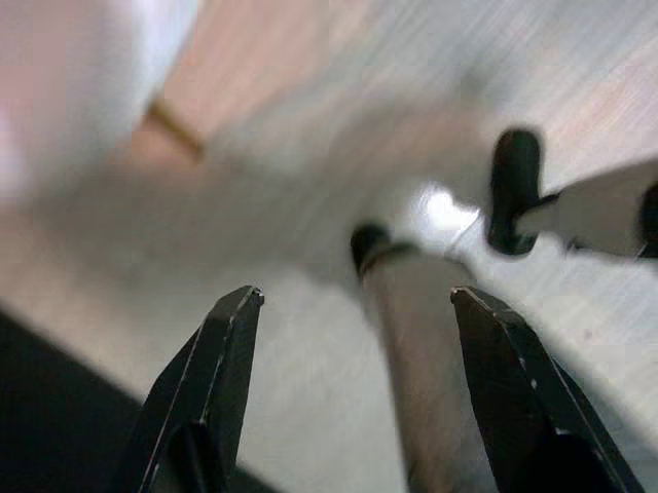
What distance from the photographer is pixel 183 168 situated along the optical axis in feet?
2.01

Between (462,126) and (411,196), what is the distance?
4.68 inches

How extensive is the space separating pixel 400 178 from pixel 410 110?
0.310 ft

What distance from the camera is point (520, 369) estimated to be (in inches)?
3.03

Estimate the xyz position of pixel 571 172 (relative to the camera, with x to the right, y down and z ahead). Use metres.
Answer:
(0.342, -0.106, 0.598)

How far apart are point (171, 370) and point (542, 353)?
0.07m

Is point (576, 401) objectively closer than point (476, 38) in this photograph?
Yes

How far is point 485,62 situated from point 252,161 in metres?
0.35

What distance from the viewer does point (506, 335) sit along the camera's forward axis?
0.08 meters

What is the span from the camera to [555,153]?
59.4 centimetres

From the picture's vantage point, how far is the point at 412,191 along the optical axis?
60.4 cm

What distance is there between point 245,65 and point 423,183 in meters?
0.30

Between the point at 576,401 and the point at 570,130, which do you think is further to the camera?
the point at 570,130

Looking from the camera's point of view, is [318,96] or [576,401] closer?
[576,401]

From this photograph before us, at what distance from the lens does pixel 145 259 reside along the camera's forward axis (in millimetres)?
662

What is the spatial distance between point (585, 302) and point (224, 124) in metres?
0.61

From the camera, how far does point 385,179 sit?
1.979 ft

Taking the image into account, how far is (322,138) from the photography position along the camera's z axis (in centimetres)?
59.1

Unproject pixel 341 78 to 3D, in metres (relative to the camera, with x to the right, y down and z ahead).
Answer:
(0.013, -0.230, 0.575)

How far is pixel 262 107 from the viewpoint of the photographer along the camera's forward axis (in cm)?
58.2

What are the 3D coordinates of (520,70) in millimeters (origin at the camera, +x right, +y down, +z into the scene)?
(258, -241, 572)
